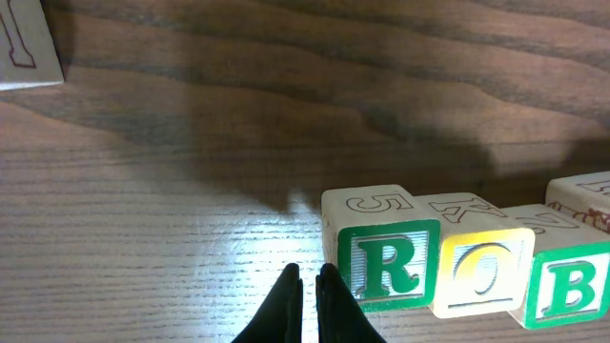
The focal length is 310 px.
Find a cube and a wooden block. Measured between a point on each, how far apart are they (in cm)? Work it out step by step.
Cube: at (566, 299), depth ≈ 9.8 cm
Wooden block: at (382, 233), depth ≈ 8.4 cm
Gap across the image ≈ 6.7 cm
Depth gap = 9.8 − 8.4 = 1.4 cm
Distance = √(gap across the image² + depth gap²) = √(6.7² + 1.4²) = 6.8 cm
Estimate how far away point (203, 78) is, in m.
0.098
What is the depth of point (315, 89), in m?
0.103
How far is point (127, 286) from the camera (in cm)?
11.6
